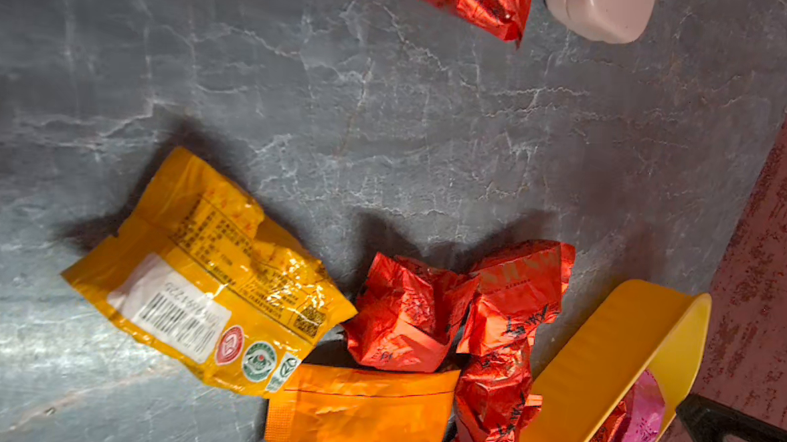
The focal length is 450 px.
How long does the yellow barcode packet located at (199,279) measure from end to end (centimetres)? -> 8.5 centimetres.
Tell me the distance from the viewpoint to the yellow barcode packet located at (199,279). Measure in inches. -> 5.8 inches.
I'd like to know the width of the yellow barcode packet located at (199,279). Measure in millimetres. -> 61 millimetres.
